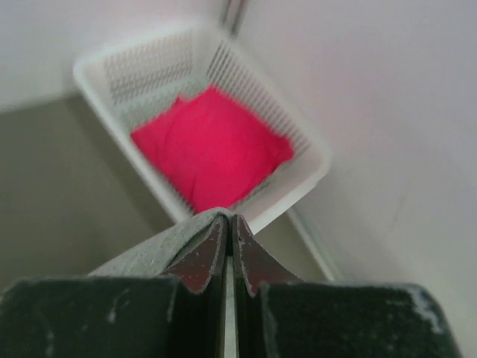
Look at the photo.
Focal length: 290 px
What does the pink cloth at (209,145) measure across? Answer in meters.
Close to 0.185 meters.

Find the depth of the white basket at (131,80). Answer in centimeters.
Estimated at 49.9 centimeters.

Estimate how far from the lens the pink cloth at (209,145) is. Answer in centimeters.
48.9 centimeters, roughly.

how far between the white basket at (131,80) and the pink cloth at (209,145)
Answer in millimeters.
Roughly 177 millimeters in a straight line.

